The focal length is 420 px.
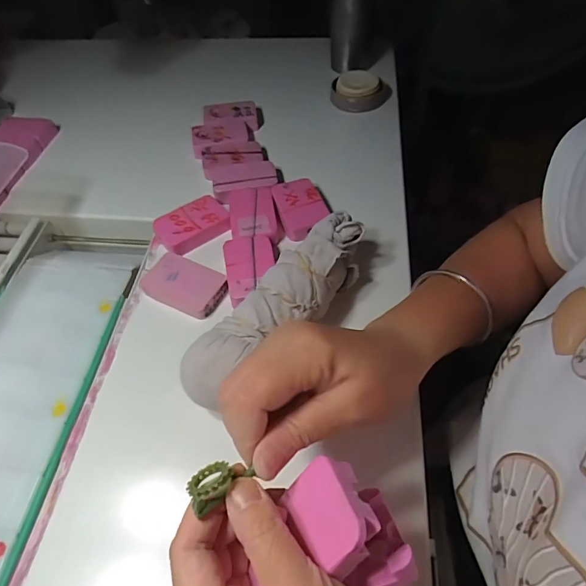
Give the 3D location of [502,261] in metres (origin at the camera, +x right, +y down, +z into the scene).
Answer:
(0.168, -0.025, 0.346)

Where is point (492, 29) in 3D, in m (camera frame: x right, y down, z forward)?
(0.371, -0.492, 0.818)

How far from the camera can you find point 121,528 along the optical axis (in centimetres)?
68.5

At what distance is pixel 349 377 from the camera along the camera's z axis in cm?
21.4

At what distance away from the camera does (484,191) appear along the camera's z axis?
1293mm

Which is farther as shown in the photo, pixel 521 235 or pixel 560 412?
pixel 521 235

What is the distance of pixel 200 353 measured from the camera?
0.976 feet

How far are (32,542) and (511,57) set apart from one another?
1.058 metres

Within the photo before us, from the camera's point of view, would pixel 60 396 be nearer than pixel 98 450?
Yes

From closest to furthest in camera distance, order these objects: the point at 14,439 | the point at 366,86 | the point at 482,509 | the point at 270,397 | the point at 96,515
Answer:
the point at 270,397
the point at 482,509
the point at 14,439
the point at 366,86
the point at 96,515

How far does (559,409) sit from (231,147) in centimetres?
41.9

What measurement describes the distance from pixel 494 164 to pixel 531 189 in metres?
0.164

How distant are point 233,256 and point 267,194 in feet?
0.303

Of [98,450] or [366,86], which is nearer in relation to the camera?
[366,86]

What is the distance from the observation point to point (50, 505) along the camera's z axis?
286mm

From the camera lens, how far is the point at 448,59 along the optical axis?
2.960 feet

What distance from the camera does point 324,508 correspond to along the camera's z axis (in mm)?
193

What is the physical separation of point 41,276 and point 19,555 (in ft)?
0.781

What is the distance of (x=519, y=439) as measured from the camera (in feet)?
0.800

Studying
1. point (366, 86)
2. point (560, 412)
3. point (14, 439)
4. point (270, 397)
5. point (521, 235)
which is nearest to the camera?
point (270, 397)

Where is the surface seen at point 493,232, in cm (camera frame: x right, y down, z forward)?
(16.7, -5.0, 36.0)

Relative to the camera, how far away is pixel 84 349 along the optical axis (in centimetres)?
34.9

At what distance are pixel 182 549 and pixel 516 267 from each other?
307mm
